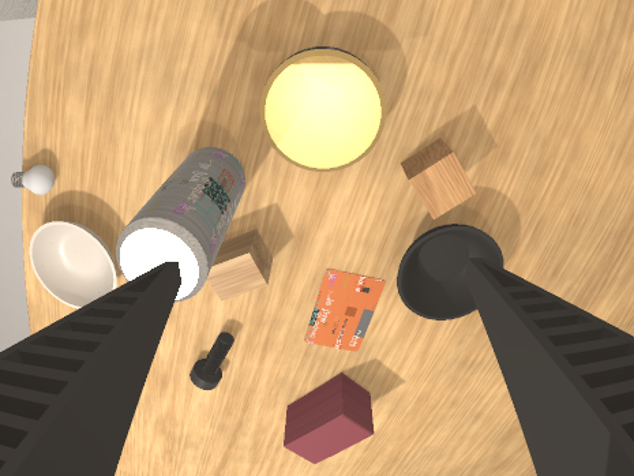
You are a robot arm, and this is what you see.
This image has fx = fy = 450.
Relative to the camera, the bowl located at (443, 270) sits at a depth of 37.2 centimetres.
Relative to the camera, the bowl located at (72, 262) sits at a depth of 38.2 centimetres.
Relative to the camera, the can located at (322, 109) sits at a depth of 29.1 centimetres.
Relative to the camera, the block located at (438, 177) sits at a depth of 30.4 centimetres.
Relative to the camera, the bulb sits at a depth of 32.7 centimetres.
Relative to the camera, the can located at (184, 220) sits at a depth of 22.7 centimetres.
